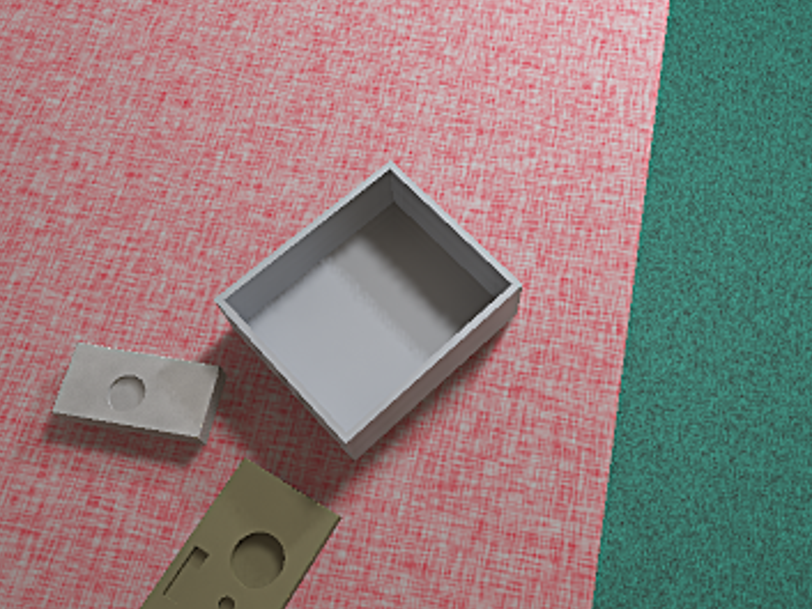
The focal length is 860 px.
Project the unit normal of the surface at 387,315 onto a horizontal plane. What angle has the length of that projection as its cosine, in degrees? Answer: 90 degrees
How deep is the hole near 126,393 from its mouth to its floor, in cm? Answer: 0.4 centimeters
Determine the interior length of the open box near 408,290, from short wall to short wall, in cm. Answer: 15.1 centimeters
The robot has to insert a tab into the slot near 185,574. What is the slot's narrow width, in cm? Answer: 1.1 centimeters
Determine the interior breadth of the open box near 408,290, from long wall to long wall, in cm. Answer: 12.7 centimeters
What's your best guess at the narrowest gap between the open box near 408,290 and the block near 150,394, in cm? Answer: 2.5 centimeters
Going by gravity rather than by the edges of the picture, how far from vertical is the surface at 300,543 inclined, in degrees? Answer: 90 degrees
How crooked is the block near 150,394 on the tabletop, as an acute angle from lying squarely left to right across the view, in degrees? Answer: 11 degrees
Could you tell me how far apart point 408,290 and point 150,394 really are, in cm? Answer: 19.5 centimeters
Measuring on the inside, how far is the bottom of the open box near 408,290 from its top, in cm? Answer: 5.0 centimeters
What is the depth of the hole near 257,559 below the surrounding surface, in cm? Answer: 1.0 centimeters
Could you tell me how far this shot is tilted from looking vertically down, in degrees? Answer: 22 degrees
